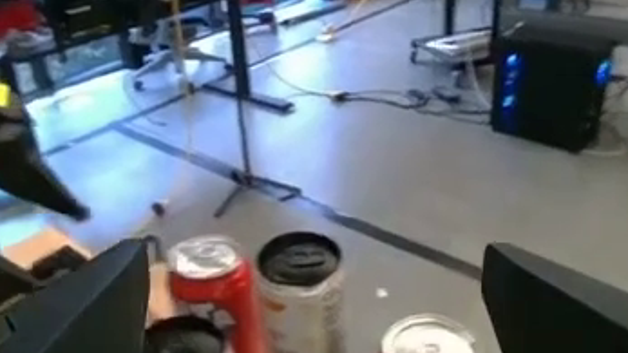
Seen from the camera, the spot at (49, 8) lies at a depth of two hundred nineteen centimetres.
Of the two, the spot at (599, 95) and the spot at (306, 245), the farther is the spot at (599, 95).
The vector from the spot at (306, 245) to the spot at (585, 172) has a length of two hundred sixty-one centimetres.
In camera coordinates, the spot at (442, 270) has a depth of two hundred sixteen centimetres.
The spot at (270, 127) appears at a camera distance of three hundred thirty-two centimetres.
